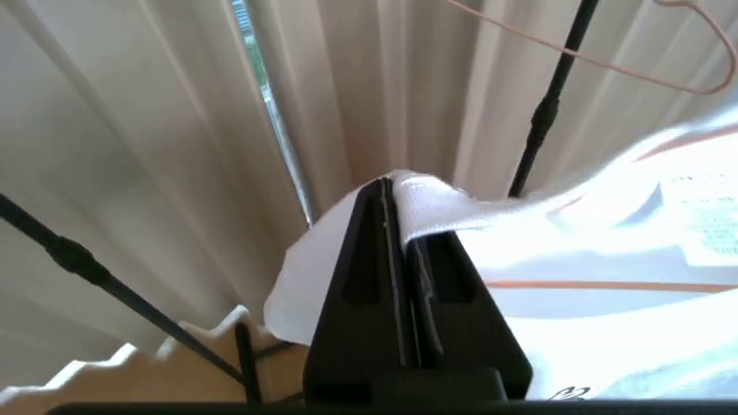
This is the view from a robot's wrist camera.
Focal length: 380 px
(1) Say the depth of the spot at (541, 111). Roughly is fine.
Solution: Looks like 595 millimetres.
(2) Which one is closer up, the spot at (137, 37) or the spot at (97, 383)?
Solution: The nearer one is the spot at (137, 37).
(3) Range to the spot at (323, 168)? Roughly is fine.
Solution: Looks like 876 millimetres.
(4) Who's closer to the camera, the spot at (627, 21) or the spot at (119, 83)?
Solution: The spot at (119, 83) is closer.
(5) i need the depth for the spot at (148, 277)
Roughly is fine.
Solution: Around 910 millimetres.
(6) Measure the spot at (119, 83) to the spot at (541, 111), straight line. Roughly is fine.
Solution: 670 millimetres or so.
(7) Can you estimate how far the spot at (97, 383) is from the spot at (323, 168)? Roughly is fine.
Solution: Straight line: 1067 millimetres.
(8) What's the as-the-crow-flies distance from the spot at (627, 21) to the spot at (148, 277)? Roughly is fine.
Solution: 1263 millimetres
